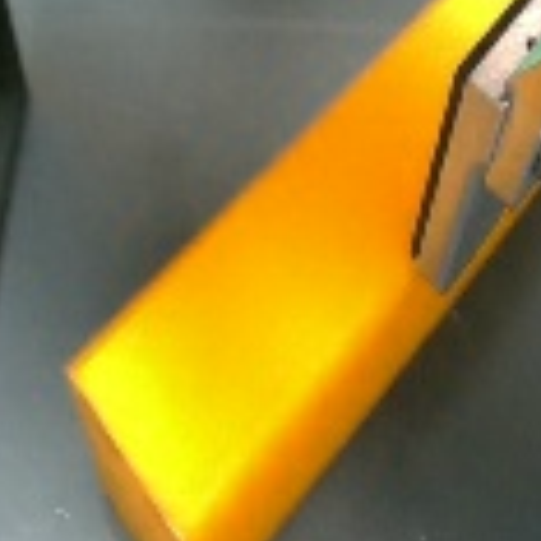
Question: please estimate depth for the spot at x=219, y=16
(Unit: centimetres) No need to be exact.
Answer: 22 centimetres.

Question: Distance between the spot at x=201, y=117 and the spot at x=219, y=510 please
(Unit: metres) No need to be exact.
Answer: 0.11 metres.

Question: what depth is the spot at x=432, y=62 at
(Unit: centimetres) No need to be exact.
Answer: 15 centimetres.

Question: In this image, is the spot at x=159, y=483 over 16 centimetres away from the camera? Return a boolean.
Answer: False

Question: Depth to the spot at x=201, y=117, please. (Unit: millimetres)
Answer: 208 millimetres.

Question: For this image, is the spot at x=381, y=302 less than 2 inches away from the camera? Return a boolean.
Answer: False

